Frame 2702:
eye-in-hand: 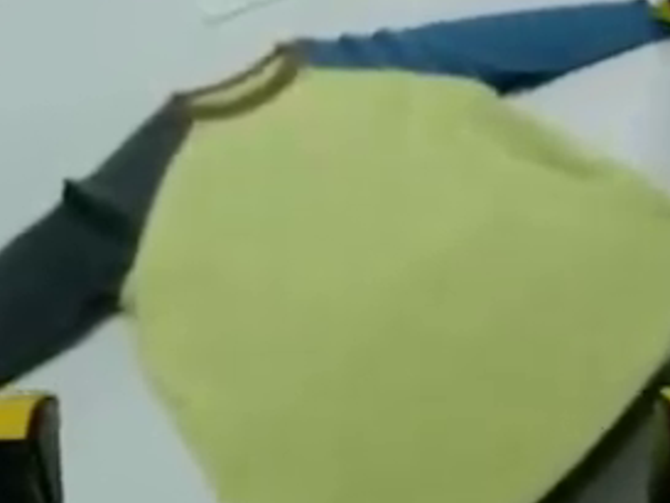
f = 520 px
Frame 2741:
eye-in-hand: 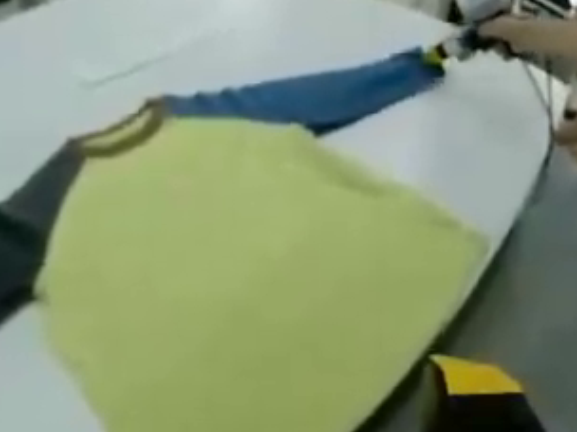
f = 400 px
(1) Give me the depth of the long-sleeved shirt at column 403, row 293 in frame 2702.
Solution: Roughly 12.8 inches.
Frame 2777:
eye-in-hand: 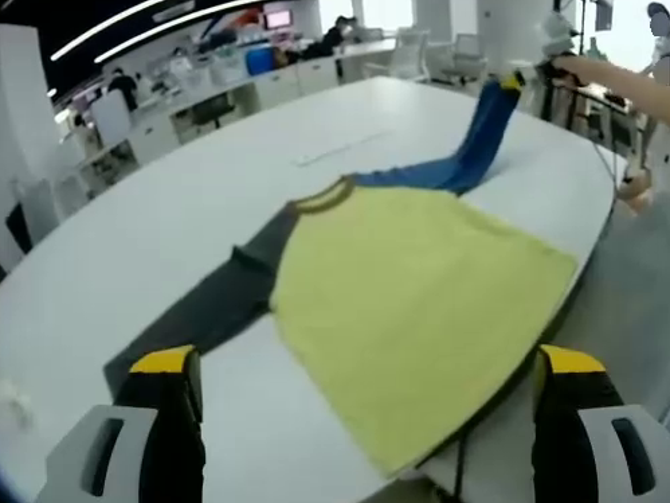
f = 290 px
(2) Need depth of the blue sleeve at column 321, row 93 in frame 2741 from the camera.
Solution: Roughly 21.5 inches.
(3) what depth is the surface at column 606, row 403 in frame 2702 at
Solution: Roughly 10.4 inches.
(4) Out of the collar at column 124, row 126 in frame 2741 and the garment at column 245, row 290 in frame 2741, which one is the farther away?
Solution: The collar.
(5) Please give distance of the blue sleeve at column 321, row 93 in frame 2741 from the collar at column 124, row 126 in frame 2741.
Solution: Roughly 10.7 inches.
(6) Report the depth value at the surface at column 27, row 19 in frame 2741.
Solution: Roughly 30.8 inches.
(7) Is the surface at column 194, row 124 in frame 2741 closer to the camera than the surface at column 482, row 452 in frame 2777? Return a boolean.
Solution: False
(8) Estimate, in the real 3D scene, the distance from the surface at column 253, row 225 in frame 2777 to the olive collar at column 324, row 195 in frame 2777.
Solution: Roughly 5.6 inches.
